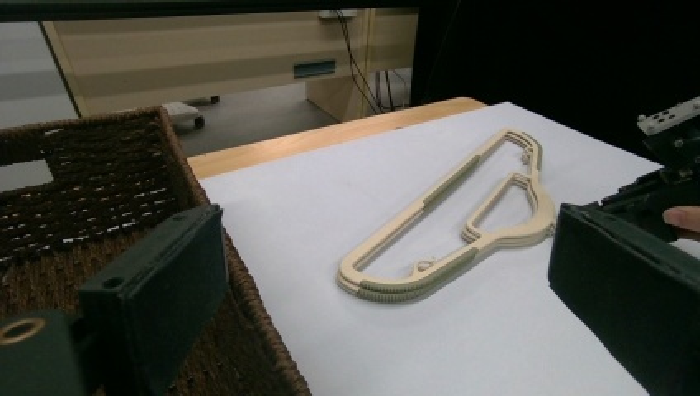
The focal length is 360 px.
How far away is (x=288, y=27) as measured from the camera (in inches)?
55.93

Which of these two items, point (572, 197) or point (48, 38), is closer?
point (572, 197)

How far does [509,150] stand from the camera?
0.539m

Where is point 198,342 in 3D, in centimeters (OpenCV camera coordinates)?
(-10.9, 10.4, 25.6)

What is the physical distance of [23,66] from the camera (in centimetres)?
103.3

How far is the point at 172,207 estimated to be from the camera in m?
0.361

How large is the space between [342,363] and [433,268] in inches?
4.73

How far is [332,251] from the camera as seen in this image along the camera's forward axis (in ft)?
1.134

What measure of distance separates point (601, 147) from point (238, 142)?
5.016 ft

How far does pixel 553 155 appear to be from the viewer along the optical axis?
534 millimetres

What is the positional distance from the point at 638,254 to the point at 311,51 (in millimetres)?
1612

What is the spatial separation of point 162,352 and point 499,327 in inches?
11.03

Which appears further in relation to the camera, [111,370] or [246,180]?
[246,180]

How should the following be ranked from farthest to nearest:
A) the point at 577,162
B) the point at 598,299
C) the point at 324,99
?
the point at 324,99, the point at 577,162, the point at 598,299

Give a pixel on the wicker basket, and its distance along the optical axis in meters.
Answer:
[99, 190], 0.317 meters

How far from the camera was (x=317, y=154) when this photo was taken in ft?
1.629

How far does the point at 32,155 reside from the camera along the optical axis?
0.279m

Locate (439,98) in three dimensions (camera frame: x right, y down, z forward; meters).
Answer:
(0.375, -0.420, 1.502)
